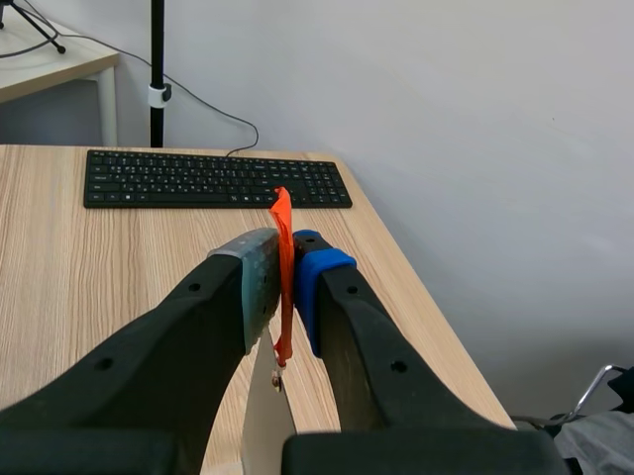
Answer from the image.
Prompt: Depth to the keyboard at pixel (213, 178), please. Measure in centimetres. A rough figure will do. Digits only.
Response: 61

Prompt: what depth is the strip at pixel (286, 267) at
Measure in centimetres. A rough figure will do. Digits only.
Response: 12

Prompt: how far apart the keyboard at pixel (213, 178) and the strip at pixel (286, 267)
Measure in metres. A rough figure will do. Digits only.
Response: 0.52

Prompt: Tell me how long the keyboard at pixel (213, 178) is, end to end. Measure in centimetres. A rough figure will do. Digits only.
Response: 41

